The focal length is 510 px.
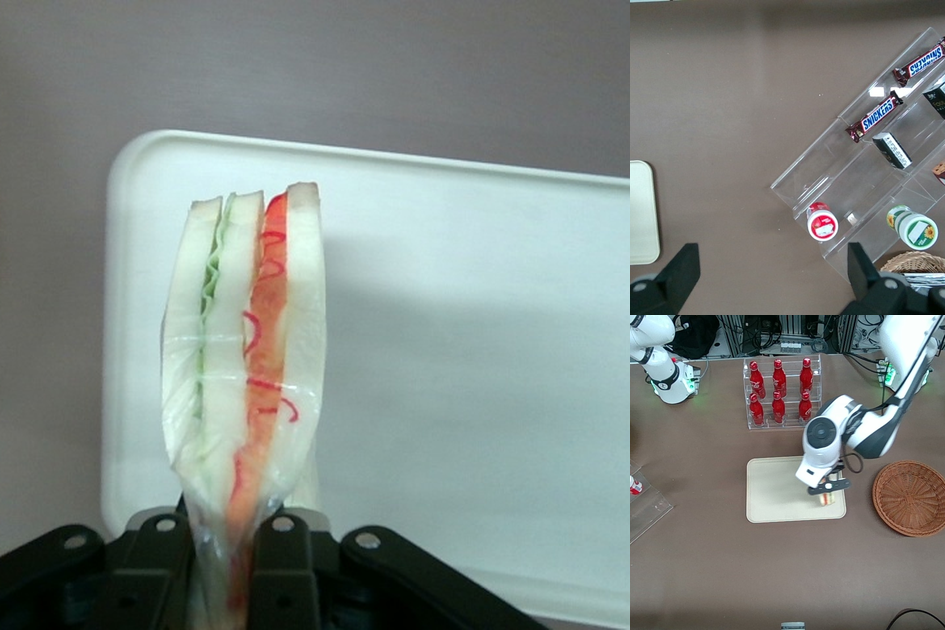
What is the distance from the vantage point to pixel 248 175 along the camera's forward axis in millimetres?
283

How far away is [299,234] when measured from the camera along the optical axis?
15.7cm

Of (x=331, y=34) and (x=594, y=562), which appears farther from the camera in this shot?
(x=594, y=562)

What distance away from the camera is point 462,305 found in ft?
0.973

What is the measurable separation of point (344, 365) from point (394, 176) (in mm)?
111

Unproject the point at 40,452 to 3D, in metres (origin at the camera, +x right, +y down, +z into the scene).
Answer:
(-0.184, 0.092, 0.326)

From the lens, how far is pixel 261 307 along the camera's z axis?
0.463 ft

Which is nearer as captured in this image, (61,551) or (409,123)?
(61,551)

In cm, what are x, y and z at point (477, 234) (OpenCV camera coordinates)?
(8.9, -4.4, 28.8)

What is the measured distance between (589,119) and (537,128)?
2.6 centimetres

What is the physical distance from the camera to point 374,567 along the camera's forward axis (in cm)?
10.1

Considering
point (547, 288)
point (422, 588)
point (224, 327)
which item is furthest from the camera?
point (547, 288)

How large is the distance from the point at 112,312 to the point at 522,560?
0.302 metres

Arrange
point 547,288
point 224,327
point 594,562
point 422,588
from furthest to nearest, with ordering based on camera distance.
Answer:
point 594,562 → point 547,288 → point 224,327 → point 422,588

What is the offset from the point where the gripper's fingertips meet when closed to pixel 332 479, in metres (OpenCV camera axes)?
(0.035, 0.050, 0.161)

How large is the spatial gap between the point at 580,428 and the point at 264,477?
255mm

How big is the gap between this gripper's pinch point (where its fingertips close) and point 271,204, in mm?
92

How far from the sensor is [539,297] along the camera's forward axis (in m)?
0.295

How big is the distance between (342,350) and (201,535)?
194 millimetres

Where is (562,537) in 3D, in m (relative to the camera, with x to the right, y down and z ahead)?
(0.154, 0.139, 0.327)

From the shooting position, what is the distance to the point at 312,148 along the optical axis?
0.279 meters

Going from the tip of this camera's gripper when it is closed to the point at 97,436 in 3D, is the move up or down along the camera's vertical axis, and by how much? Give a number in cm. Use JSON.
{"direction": "down", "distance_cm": 2.5}

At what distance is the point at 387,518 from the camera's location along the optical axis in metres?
0.328

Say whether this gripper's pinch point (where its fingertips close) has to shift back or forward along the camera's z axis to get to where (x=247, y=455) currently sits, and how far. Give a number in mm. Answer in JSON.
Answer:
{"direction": "back", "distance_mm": 38}

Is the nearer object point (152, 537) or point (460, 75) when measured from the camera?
point (152, 537)

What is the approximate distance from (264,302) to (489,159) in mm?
192

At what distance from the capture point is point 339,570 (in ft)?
0.351
